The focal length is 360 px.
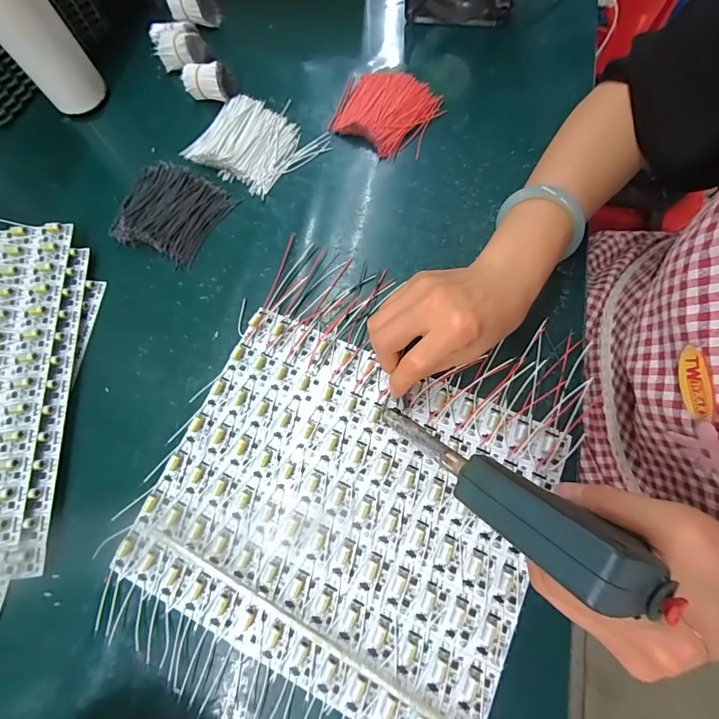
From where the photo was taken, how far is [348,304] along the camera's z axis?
0.34 metres

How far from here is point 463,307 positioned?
0.772 ft

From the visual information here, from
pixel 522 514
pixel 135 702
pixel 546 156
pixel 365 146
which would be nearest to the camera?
pixel 522 514

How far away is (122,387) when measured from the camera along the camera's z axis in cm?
32.9

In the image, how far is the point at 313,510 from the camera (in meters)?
0.29

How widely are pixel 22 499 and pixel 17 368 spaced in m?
0.11

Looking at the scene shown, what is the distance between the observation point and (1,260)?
1.137ft

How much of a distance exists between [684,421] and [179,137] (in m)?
0.56

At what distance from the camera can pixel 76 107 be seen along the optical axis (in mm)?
413

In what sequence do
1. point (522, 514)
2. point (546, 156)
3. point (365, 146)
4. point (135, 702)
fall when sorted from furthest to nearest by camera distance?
point (365, 146) → point (546, 156) → point (135, 702) → point (522, 514)

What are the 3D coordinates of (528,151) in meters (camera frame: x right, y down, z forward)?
(0.172, -0.211, 0.370)

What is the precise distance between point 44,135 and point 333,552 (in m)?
0.57

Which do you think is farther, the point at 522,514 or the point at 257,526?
the point at 257,526

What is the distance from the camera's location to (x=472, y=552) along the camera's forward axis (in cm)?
27.0

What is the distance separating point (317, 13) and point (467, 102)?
22.4 centimetres

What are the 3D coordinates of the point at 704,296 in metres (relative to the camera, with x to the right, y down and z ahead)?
(0.189, -0.035, 0.200)

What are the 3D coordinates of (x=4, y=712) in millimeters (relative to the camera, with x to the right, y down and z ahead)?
(-252, 251, 259)

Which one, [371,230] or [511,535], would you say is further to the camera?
[371,230]

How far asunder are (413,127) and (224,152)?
20.1 centimetres

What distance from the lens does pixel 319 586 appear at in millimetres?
270

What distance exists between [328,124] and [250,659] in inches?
19.65

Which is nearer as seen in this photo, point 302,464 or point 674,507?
point 674,507

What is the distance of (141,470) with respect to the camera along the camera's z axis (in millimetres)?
302
